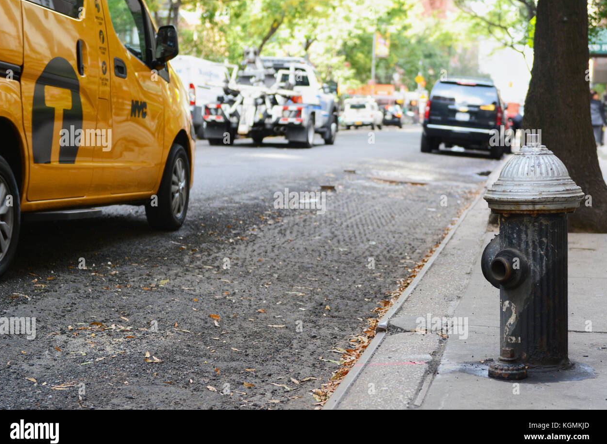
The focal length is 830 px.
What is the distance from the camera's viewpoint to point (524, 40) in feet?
90.2

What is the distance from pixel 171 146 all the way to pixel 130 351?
3721 mm

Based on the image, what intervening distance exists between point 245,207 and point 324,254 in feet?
9.12

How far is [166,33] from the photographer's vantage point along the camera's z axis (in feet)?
23.9

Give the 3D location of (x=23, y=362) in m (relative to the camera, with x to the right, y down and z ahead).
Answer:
(-1.37, 0.69, 4.07)

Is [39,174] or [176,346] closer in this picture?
[176,346]

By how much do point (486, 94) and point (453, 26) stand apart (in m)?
31.0

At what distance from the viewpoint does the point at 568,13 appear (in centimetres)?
827

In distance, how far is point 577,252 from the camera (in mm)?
7366

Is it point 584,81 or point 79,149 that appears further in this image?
point 584,81

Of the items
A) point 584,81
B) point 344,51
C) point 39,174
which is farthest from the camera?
point 344,51

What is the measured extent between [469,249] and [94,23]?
12.2ft

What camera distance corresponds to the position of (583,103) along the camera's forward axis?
8.44m

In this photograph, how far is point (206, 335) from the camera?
4766mm

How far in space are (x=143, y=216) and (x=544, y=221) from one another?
5.77 m

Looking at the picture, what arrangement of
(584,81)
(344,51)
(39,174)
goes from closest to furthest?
(39,174) → (584,81) → (344,51)

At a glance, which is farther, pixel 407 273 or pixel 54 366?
pixel 407 273

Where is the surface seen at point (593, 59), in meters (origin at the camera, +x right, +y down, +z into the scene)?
(15.12, -8.48, 43.56)

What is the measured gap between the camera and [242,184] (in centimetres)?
1217

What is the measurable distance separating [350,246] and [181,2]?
2334 cm

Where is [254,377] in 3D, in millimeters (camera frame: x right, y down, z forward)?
(-243, 767, 4095)

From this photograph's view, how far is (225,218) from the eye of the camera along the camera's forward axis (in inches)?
358

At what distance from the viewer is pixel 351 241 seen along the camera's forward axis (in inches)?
320
